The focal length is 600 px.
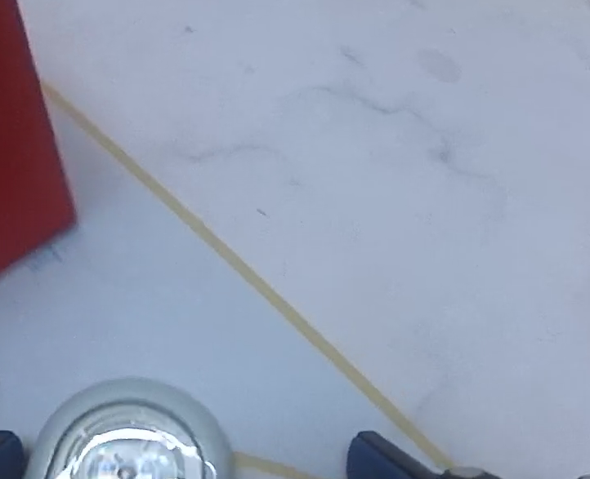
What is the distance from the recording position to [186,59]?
22.9cm

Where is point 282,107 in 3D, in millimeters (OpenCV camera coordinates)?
(-4, -48, 220)

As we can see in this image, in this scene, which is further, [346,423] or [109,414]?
[346,423]

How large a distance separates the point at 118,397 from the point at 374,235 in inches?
3.87

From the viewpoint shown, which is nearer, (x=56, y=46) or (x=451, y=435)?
(x=451, y=435)

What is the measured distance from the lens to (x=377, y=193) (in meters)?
0.20

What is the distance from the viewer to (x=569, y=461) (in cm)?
16.4

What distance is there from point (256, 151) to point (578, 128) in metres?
0.14

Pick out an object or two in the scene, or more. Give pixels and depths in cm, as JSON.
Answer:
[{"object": "table", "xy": [368, 71], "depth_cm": 23.8}]

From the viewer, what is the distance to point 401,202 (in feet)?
0.67

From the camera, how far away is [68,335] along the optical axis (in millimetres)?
162

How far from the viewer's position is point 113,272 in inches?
6.90

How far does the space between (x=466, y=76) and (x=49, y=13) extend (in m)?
0.18

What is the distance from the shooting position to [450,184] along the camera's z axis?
0.21m

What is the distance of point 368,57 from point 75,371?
0.17 meters

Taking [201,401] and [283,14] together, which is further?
[283,14]

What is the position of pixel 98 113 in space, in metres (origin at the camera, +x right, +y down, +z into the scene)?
(-0.069, -0.046, 0.208)

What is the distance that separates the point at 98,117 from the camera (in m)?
0.21
